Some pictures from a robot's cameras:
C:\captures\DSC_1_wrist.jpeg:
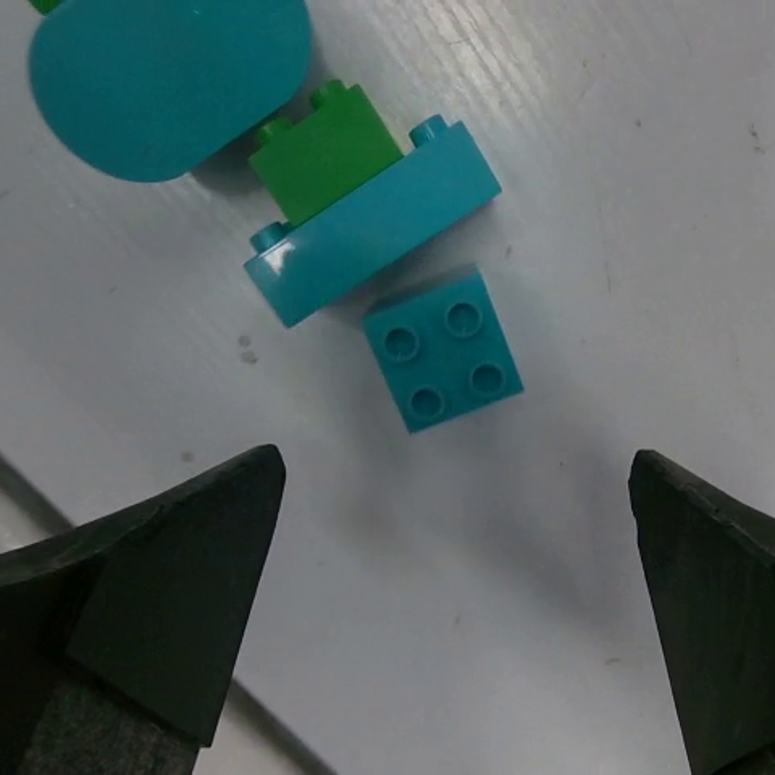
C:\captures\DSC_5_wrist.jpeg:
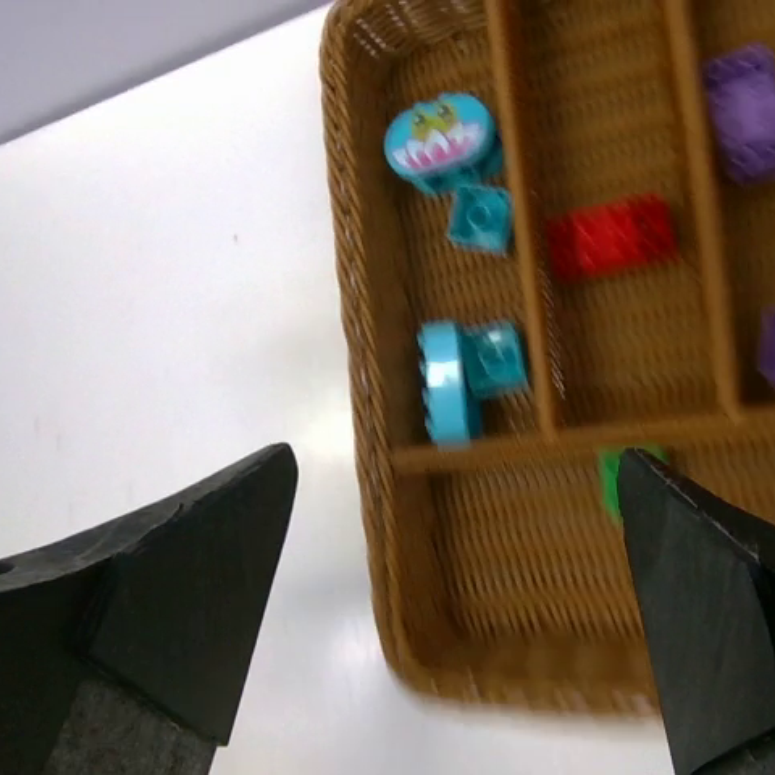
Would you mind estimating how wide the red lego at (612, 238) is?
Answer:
Somewhere near 3.6 cm.
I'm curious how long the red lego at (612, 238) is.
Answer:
Around 6.5 cm, longest side.
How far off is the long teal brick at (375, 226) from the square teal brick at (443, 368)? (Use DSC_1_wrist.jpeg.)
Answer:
It's about 3.8 cm.
